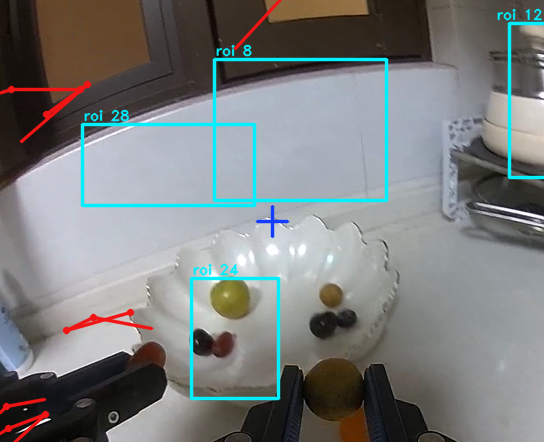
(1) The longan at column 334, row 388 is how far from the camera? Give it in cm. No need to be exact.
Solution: 10cm
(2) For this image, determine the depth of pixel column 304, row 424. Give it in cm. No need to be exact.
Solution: 26cm
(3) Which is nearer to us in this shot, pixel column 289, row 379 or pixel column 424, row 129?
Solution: Pixel column 289, row 379
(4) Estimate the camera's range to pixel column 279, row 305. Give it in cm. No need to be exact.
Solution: 41cm
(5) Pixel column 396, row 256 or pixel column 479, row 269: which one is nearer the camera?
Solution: Pixel column 479, row 269
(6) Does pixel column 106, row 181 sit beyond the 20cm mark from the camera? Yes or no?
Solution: Yes
